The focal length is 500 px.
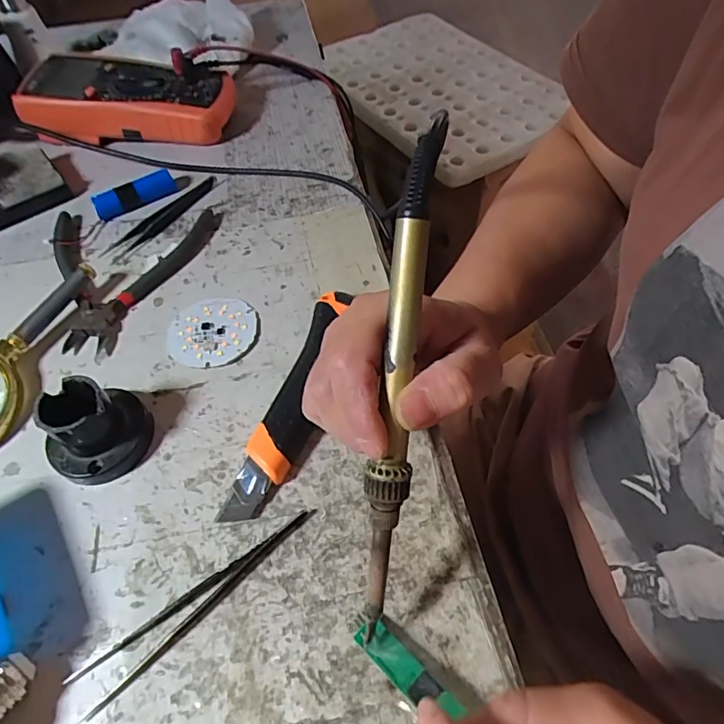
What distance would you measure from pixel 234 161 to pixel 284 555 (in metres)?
0.356

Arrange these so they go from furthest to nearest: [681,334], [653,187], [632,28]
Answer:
[632,28]
[653,187]
[681,334]

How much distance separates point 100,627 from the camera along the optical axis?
0.246 metres

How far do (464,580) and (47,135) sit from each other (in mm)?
509

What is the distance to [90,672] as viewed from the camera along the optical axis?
0.235m

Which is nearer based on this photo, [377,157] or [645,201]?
[645,201]

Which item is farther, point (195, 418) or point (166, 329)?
point (166, 329)

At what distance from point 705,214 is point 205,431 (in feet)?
0.899

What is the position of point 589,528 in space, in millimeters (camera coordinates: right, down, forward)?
(134, 98, 295)

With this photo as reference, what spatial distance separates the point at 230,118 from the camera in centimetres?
46.9

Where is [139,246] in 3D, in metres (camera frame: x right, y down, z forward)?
(-0.176, -0.091, 0.395)

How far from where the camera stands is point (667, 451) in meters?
0.224

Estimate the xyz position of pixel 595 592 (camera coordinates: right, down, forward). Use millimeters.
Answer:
(140, 138, 300)

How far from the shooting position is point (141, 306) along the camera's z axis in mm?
362

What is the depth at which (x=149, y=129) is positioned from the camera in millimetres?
460

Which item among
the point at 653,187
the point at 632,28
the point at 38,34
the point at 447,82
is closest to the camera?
the point at 653,187

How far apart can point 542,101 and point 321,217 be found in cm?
86.1

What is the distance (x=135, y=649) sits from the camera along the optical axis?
23.9 cm

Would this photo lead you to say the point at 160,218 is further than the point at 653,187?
Yes

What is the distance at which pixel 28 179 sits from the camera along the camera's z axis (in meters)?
0.419

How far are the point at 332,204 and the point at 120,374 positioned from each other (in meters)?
0.212

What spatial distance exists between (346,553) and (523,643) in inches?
9.38

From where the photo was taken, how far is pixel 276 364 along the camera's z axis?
0.329 m
